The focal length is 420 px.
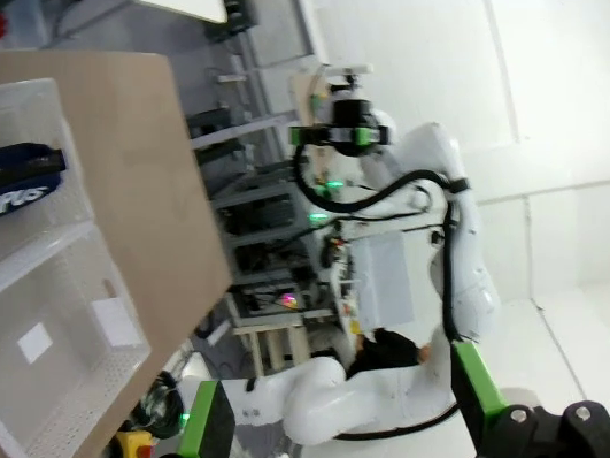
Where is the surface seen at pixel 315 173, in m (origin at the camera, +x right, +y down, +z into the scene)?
(0.060, -0.329, 2.448)

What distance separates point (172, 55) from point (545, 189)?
3327mm

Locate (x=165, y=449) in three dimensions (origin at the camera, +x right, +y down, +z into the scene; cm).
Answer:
(-32.3, 49.5, 82.3)

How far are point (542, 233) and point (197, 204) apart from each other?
3594mm

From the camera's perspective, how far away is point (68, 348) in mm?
515

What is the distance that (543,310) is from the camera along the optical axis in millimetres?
3486

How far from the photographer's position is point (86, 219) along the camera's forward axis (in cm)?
52.6

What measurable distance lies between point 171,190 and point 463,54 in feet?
10.673

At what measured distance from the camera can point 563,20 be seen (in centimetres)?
289.5

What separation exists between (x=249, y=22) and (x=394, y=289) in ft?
7.610

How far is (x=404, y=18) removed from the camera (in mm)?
3291

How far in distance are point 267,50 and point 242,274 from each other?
216.5 cm

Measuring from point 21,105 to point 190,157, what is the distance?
51.9 centimetres

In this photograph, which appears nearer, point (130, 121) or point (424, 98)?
point (130, 121)

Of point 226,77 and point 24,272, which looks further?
point 226,77

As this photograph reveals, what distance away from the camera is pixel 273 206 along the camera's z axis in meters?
2.659

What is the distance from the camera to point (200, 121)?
246.8 centimetres

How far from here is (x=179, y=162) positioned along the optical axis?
0.923 meters

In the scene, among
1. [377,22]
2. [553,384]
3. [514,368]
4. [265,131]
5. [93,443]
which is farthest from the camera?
[265,131]

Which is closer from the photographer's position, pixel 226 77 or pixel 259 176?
pixel 259 176

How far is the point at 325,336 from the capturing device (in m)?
2.818

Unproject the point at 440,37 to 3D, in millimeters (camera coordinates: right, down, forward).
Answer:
(1164, -1693, 3269)

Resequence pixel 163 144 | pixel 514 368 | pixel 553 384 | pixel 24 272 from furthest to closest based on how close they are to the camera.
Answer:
pixel 514 368, pixel 553 384, pixel 163 144, pixel 24 272
